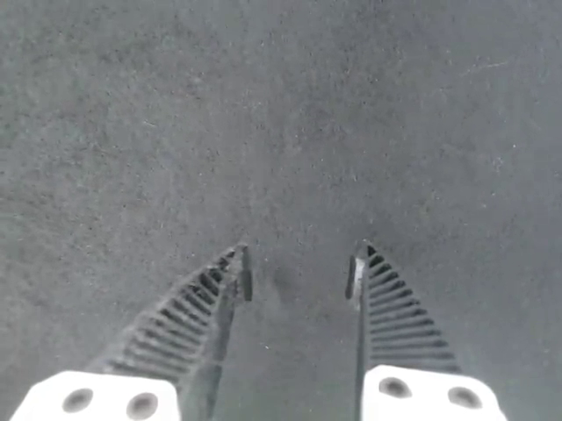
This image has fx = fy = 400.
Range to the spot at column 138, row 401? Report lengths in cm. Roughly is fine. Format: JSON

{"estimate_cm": 7}

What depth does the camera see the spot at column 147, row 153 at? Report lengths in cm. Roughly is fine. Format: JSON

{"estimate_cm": 17}

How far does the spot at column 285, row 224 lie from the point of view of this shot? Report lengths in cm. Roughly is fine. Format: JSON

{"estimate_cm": 18}

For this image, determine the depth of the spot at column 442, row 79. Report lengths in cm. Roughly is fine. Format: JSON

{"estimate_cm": 18}

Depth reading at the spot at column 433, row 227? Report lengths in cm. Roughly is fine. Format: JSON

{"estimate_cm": 19}

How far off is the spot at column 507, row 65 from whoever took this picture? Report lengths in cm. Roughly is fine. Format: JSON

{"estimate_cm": 18}

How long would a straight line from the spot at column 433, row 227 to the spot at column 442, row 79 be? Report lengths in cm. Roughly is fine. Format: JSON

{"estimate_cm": 7}

